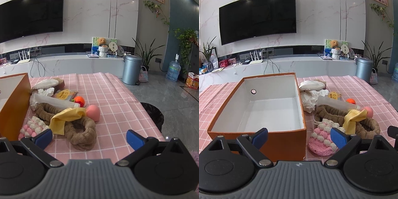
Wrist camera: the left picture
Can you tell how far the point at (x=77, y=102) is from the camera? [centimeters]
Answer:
39.0 cm
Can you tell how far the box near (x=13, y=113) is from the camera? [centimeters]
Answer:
26.1 cm
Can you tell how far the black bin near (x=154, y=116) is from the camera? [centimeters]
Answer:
75.1 cm
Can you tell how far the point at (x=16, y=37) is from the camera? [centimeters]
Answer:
119.6 cm
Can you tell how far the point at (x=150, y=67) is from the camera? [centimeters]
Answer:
215.5 cm
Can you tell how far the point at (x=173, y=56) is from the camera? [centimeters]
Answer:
204.9 cm
